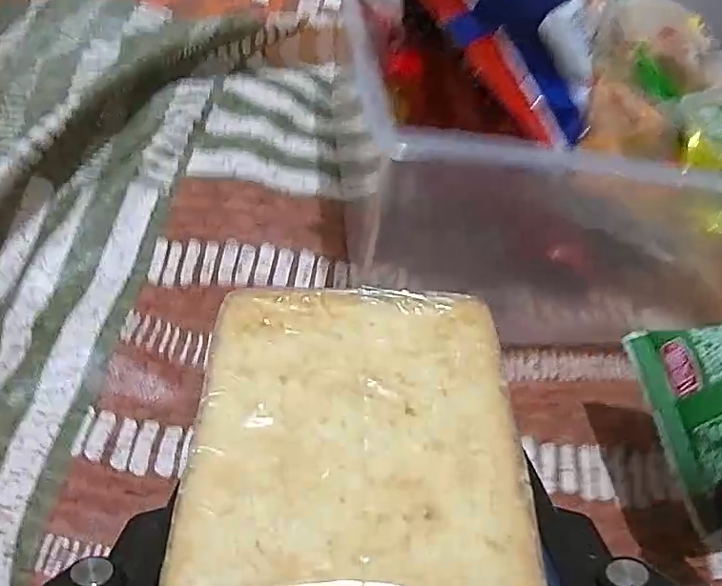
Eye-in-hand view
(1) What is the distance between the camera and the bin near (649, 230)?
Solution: roughly 0.15m
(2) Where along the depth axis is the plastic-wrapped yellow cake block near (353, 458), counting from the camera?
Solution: roughly 0.09m
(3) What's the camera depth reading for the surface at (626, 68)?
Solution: roughly 0.18m
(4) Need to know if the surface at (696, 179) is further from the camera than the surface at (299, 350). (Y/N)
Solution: Y
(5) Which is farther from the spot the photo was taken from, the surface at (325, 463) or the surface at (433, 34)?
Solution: the surface at (433, 34)
